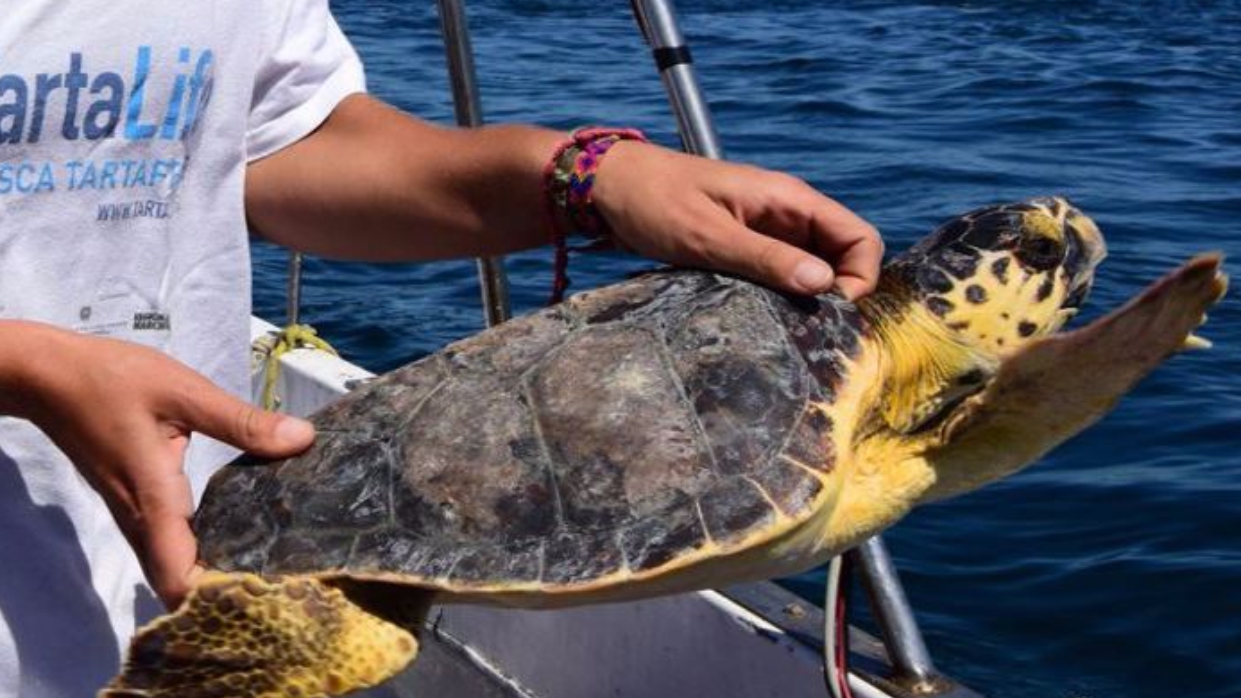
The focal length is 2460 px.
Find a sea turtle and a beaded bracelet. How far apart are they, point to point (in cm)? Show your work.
Sea turtle: pixel (647, 450), depth: about 120.8 cm
Beaded bracelet: pixel (577, 194), depth: about 121.9 cm
Gap in the image plane: about 13.0 cm
Depth gap = 121.9 - 120.8 = 1.1 cm
Straight-line distance = sqrt(gap in the image plane^2 + depth gap^2) = sqrt(13.0^2 + 1.1^2) = 13.0 cm
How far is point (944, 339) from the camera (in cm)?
132.3
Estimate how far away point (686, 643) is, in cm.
154.9
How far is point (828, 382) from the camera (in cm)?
124.1
